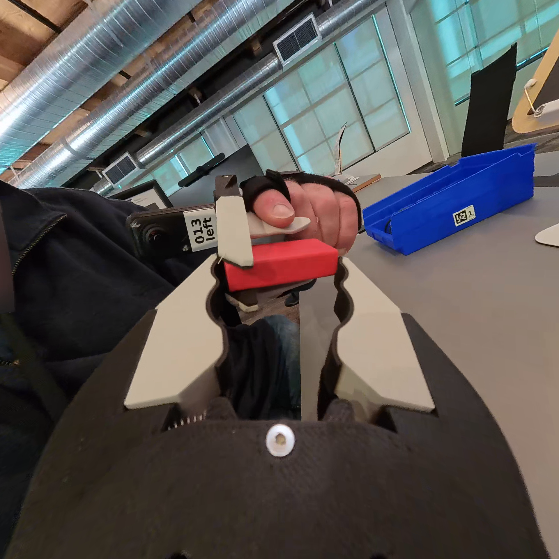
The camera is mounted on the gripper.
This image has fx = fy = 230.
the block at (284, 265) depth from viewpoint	0.12 m
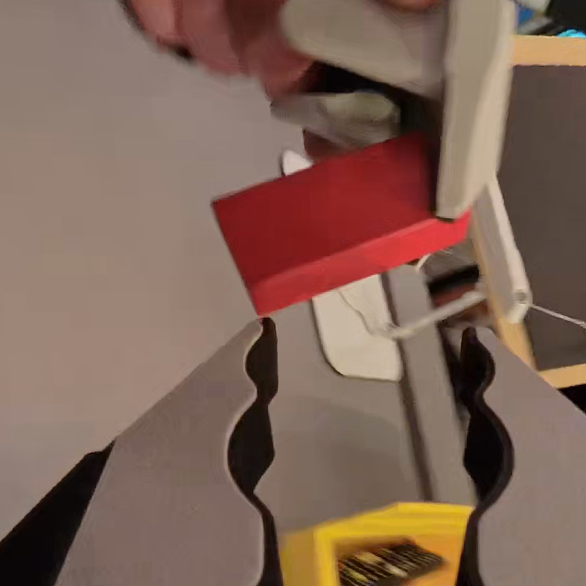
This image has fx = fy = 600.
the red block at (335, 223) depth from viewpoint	0.15 m
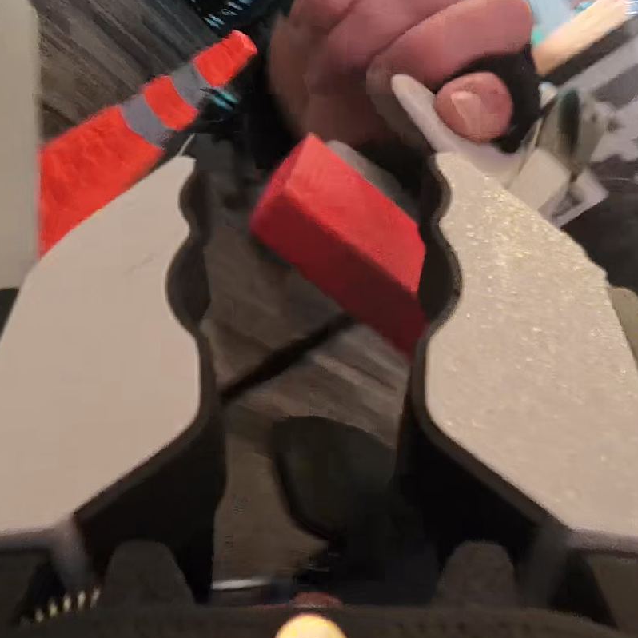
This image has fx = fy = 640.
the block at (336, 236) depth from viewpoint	0.14 m
